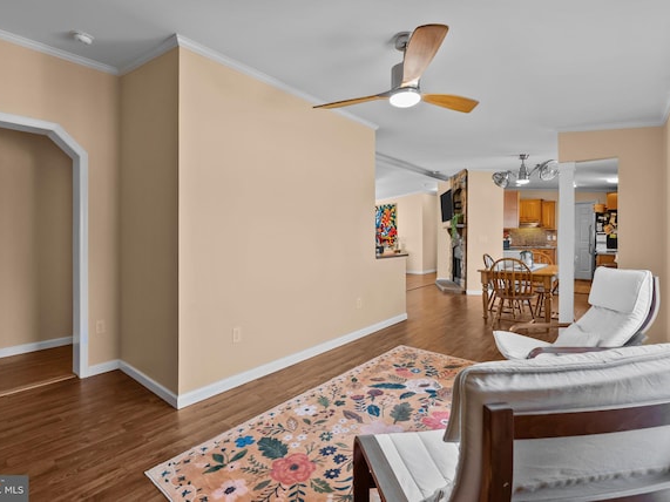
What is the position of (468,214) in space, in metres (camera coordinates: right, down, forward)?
(2.74, -0.76, 7.81)

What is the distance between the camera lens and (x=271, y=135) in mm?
3290

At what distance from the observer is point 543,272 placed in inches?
202

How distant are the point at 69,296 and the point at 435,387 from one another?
388cm

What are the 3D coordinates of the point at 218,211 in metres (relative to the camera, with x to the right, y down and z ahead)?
(-0.90, -0.30, 2.87)

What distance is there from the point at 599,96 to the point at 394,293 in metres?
3.03

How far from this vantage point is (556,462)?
845 millimetres

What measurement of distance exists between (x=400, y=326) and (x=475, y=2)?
143 inches

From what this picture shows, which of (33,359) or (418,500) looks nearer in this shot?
(418,500)

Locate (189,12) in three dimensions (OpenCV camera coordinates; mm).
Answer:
(-896, -1466, 2274)

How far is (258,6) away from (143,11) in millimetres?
718

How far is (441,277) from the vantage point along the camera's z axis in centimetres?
950

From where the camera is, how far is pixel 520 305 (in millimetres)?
6092

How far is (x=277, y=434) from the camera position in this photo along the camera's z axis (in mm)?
2270

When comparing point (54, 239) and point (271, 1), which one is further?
point (54, 239)

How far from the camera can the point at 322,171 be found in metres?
3.86

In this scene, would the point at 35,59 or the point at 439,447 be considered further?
the point at 35,59

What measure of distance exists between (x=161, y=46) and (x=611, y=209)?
33.1 ft

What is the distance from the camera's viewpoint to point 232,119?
116 inches

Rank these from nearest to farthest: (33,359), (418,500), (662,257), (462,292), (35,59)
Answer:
1. (418,500)
2. (35,59)
3. (33,359)
4. (662,257)
5. (462,292)

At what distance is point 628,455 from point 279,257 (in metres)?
2.80

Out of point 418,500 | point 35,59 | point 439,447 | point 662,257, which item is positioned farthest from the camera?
point 662,257

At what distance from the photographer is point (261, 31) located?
249cm
